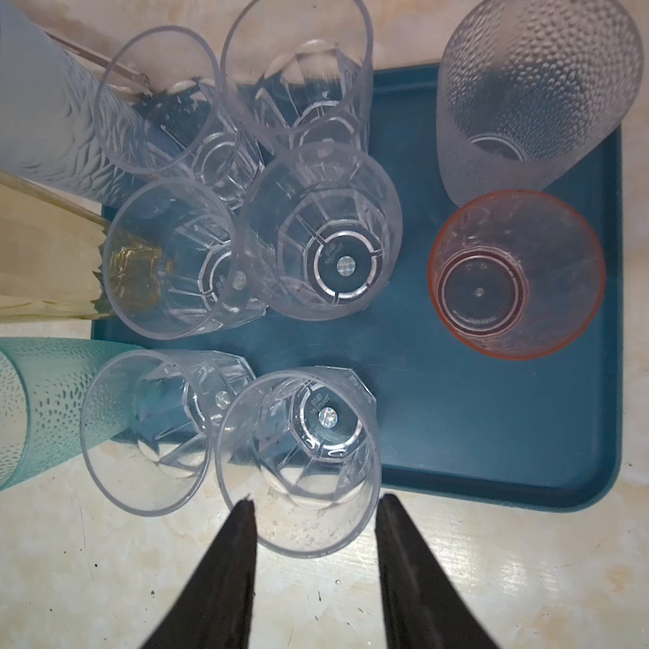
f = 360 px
whats the distance gripper tips -> the flat dark teal-blue plastic tray at column 485, row 420
1: 7 inches
2: 10 inches
-> 1
